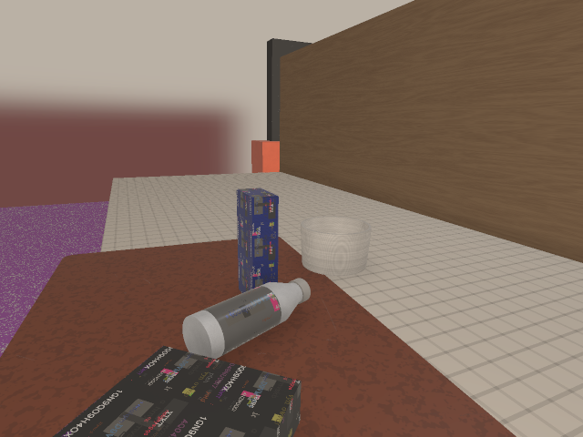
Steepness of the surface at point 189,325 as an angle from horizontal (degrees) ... 90
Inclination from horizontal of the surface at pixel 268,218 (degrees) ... 90
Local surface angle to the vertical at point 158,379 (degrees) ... 90
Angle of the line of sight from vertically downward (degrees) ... 76
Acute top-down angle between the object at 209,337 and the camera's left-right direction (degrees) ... 48
